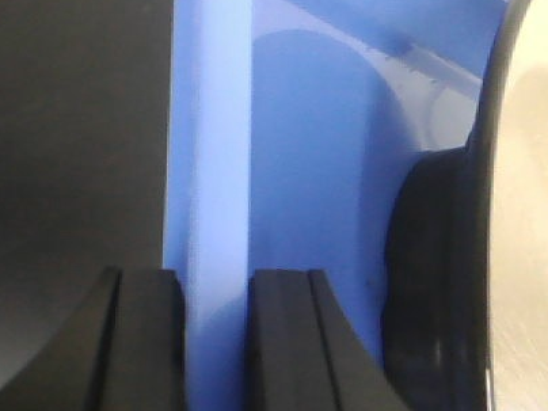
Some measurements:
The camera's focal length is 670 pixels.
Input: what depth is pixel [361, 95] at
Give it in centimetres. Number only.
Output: 19.6
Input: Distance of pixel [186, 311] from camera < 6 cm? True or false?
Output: False
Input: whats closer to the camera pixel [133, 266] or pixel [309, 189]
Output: pixel [309, 189]
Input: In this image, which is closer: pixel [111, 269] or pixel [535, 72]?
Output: pixel [111, 269]
